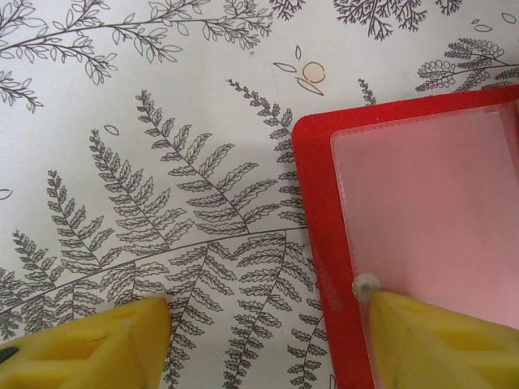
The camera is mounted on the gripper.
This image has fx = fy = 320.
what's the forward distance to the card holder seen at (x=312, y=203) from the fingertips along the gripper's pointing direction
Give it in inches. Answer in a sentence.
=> Along where the gripper points, the separation between its tips and the card holder seen at (x=312, y=203) is 0.6 in.
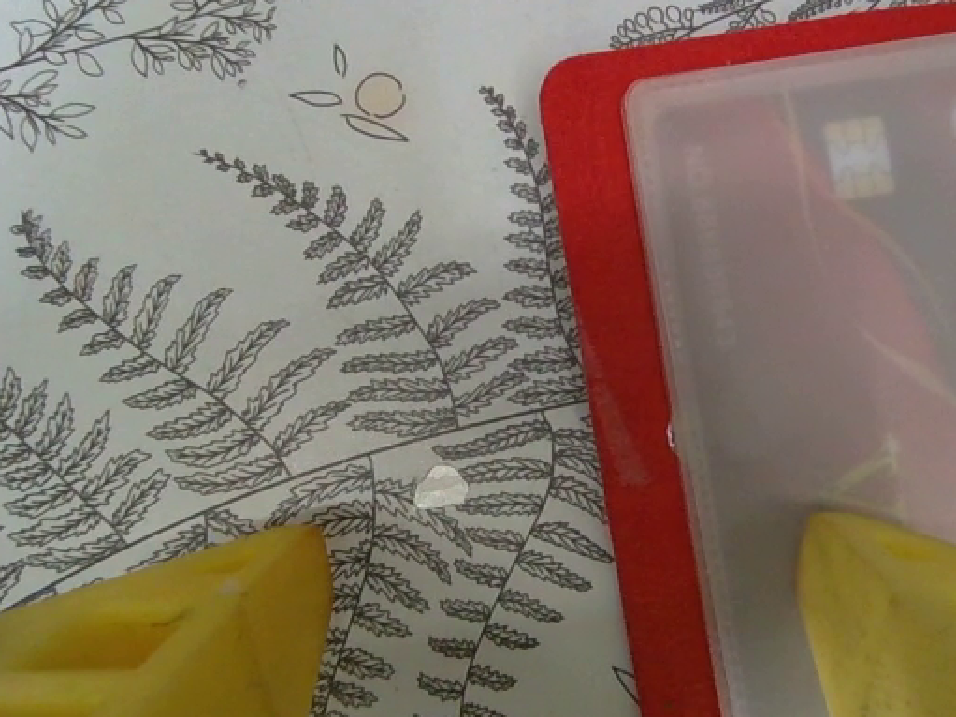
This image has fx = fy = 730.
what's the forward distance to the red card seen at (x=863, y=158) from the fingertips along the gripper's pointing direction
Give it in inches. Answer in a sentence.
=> Along where the gripper points, the separation between its tips and the red card seen at (x=863, y=158) is 1.4 in.
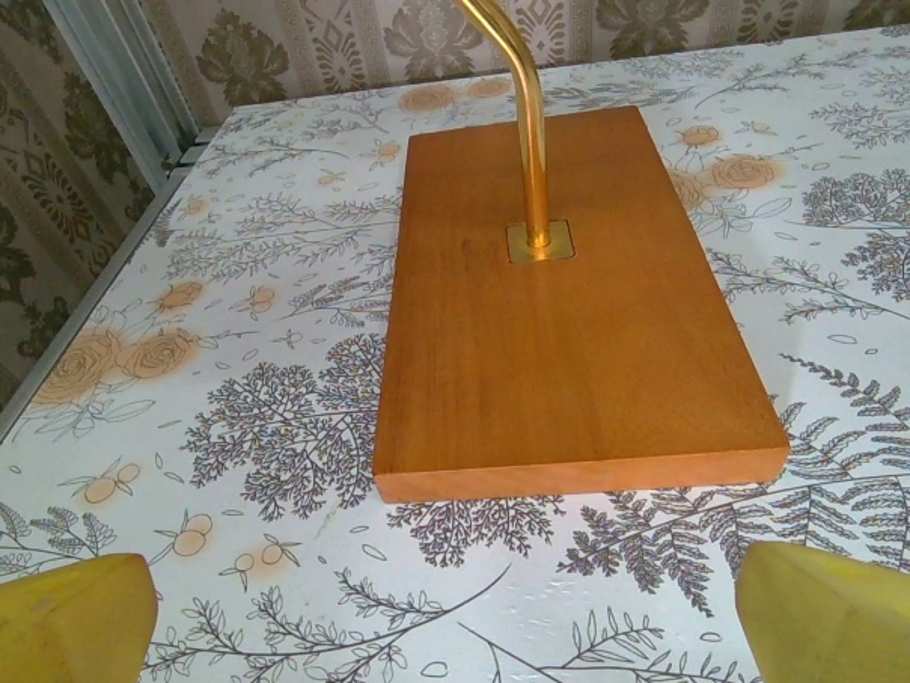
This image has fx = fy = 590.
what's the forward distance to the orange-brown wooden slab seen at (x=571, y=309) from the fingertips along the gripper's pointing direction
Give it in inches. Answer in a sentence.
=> Along where the gripper points, the separation between its tips and the orange-brown wooden slab seen at (x=571, y=309) is 5.1 in.
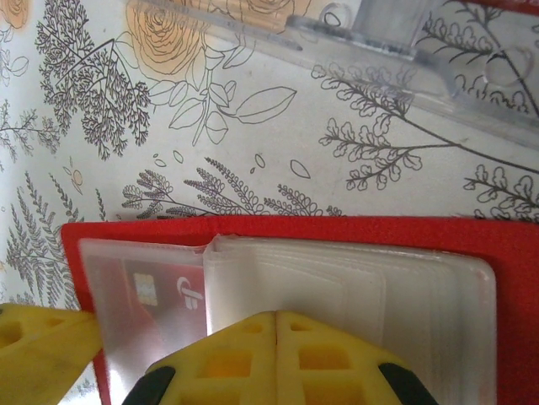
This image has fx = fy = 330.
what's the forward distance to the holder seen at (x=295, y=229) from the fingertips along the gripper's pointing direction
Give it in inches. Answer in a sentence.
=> Along where the gripper points, the separation between its tips and the holder seen at (x=295, y=229) is 0.4 in.
